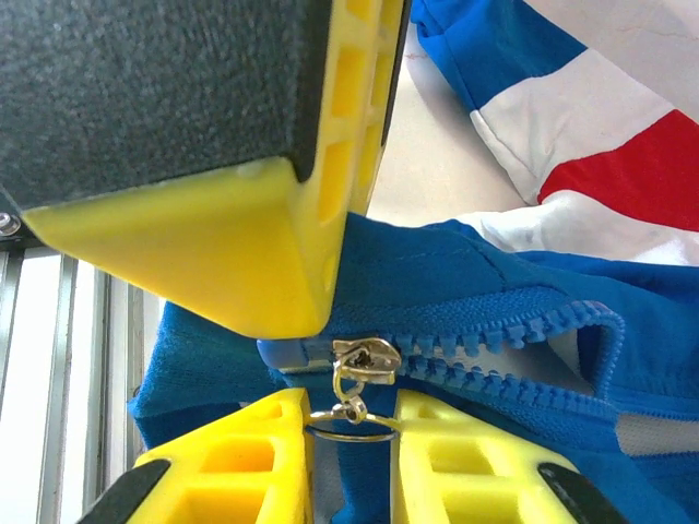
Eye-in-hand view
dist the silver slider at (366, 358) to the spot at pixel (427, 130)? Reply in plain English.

It comes to 10.5 inches.

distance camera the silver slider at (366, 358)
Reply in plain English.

3.2 inches or so.

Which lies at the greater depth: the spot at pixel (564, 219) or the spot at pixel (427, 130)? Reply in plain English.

That would be the spot at pixel (427, 130).

